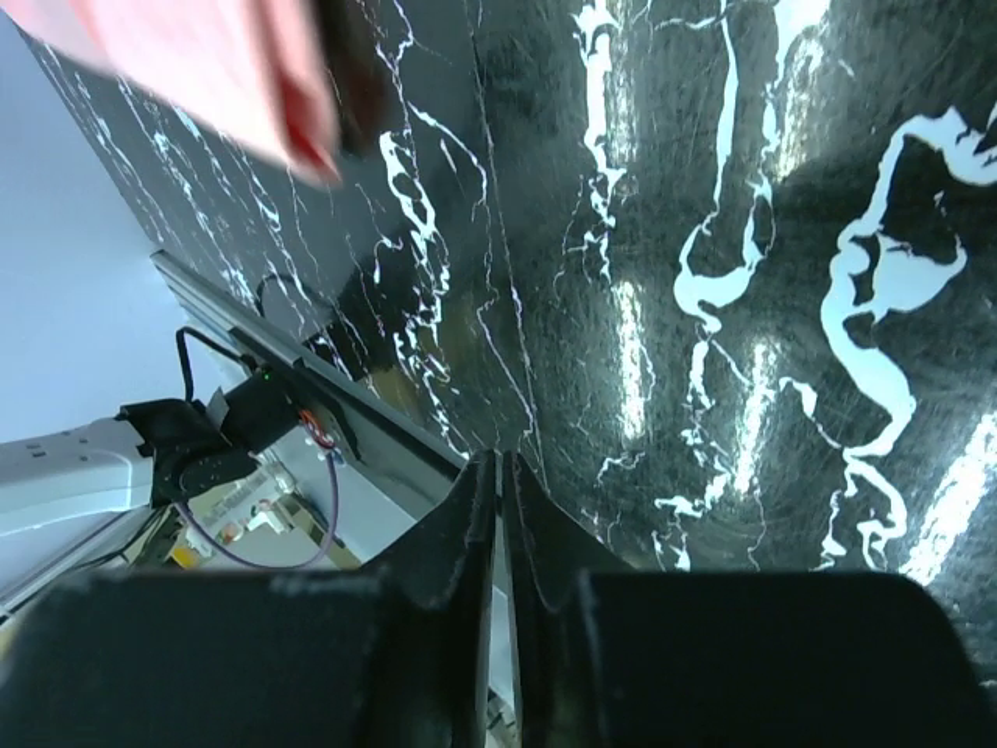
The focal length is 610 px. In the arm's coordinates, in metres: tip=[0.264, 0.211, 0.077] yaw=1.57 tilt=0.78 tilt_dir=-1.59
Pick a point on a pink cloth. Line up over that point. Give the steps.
Pink cloth: pixel (240, 63)
Going straight down, the gripper lands at: (662, 318)
Gap right in the picture: about -0.226 m
Gap up in the picture: about 0.014 m
Picture right, in the arm's axes = (cos(yaw), sin(yaw)) = (cos(1.57), sin(1.57)) = (0.001, 1.000)
Picture up, in the arm's axes = (-sin(yaw), cos(yaw)) = (-1.000, 0.001)
Move = gap right * picture right + gap up * picture up = -0.226 * (0.001, 1.000) + 0.014 * (-1.000, 0.001) = (-0.014, -0.226) m
Goal = tip + move = (0.264, 0.211) + (-0.014, -0.226) = (0.250, -0.015) m
Distance to move = sqrt((-0.014)^2 + (-0.226)^2) = 0.226 m
Lined up before moving (within 0.02 m)? 0.226 >= 0.02, so no
